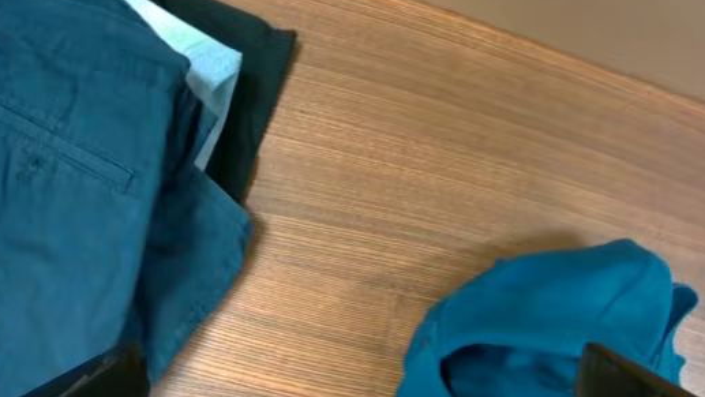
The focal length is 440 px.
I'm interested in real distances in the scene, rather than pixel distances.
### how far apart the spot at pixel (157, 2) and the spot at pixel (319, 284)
27.6 cm

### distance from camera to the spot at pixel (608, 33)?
41.2 cm

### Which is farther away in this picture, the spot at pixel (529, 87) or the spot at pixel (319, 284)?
The spot at pixel (529, 87)

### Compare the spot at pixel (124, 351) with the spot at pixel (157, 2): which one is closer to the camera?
The spot at pixel (124, 351)

